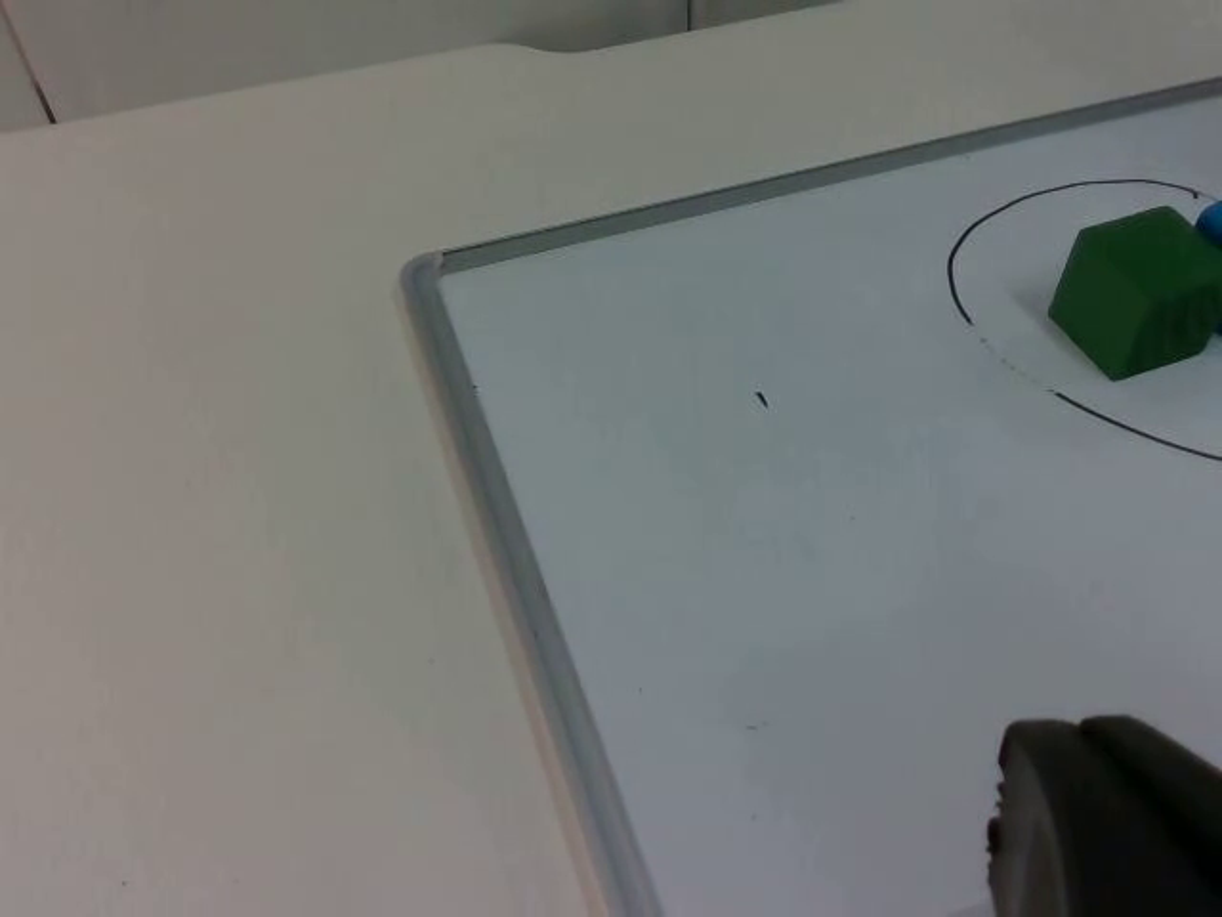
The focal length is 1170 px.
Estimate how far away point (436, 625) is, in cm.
44.7
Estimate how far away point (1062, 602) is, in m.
0.45
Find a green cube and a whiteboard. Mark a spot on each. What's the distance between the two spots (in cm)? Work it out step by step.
Green cube: pixel (1138, 291), depth ≈ 49.0 cm
Whiteboard: pixel (846, 524), depth ≈ 47.3 cm
Gap across the image ≈ 15.7 cm
Depth gap = 49.0 − 47.3 = 1.7 cm
Straight-line distance = √(gap across the image² + depth gap²) = √(15.7² + 1.7²) = 15.8 cm
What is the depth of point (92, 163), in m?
0.65
